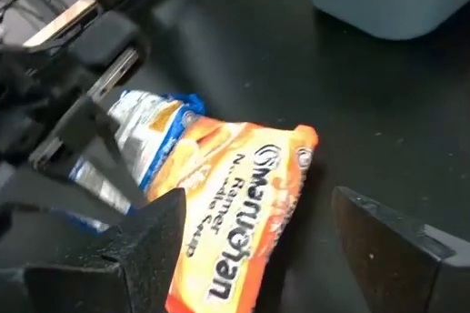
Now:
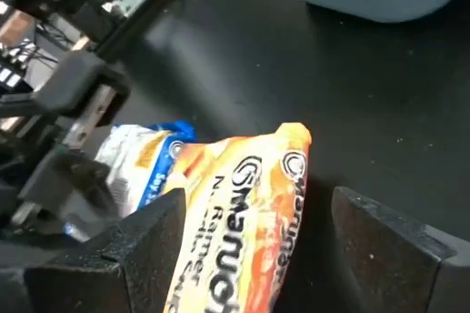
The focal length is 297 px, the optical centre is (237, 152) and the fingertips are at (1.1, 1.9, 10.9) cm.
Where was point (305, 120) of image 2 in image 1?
[305, 115]
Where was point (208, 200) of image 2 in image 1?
[228, 172]
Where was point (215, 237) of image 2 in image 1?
[236, 201]
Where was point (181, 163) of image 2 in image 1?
[194, 132]
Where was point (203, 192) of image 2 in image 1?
[224, 164]
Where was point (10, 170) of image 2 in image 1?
[38, 110]
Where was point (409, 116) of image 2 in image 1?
[392, 119]
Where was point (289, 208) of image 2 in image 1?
[295, 190]
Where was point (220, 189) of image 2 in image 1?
[241, 165]
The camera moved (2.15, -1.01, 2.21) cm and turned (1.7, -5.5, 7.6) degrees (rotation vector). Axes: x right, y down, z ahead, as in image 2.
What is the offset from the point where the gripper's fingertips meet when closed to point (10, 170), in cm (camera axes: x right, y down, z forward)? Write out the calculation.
Match in image 1: (38, 110)
Lens distortion: small
With the camera's turn undone = (38, 110) rotated by (-1.7, 5.5, -7.6) degrees = (74, 144)
Disparity in x = 74 - 10 = 64 px
Pixels from centre = 74 - 237 = -163 px
Depth = (focal length · move right - pixels from centre · move ahead) / disparity = (297 · 2.15 - (-163) · 2.21) / 64 = (638.55 - (-360.23)) / 64 = 998.78 / 64 = 15.6 cm
Right of the camera ≈ -12.1 cm
Down from the camera ≈ 1.0 cm
Offset = (right, down, depth) - fingertips = (-12.1, 1.0, 15.6) - (1.1, 1.9, 10.9) = (-13.2, -0.9, 4.7) cm
Would closing now pinch that exact spot? no
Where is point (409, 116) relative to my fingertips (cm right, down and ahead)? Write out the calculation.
Match in image 1: (392, 119)
Lens distortion: small
With the camera's turn undone = (392, 119) rotated by (-1.7, 5.5, -7.6) degrees = (424, 103)
Disparity in x = 424 - 409 = 15 px
Pixels from centre = 424 - 237 = 187 px
Depth = (focal length · move right - pixels from centre · move ahead) / disparity = (297 · 2.15 - 187 · 2.21) / 15 = (638.55 - 413.27) / 15 = 225.28 / 15 = 15.0 cm
Right of the camera = (x - centre x) · depth / focal length = (409 - 237) · 15.0 / 297 = 8.7 cm
Down from the camera = (y - centre y) · depth / focal length = (116 - 152) · 15.0 / 297 = -1.8 cm
Offset = (right, down, depth) - fingertips = (8.7, -1.8, 15.0) - (1.1, 1.9, 10.9) = (7.6, -3.7, 4.1) cm
Would closing now pinch that exact spot? no
